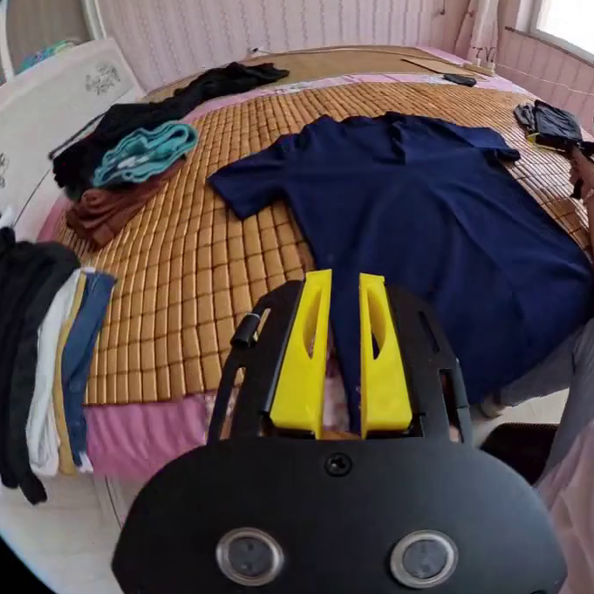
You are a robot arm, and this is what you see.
the spot at (287, 86) range from camera	79.3 centimetres
the spot at (214, 131) z-depth	64.1 centimetres
the spot at (217, 74) depth estimate	85.6 centimetres
camera range to the spot at (297, 153)	47.2 centimetres
